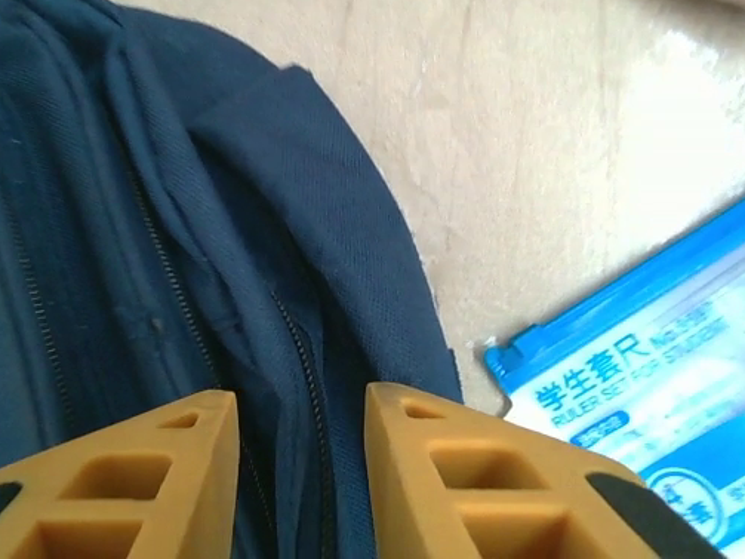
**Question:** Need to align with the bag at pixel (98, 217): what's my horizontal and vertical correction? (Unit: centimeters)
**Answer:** Left 4.7 centimeters, up 0.7 centimeters

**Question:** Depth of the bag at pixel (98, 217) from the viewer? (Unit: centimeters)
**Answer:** ~13.8 centimeters

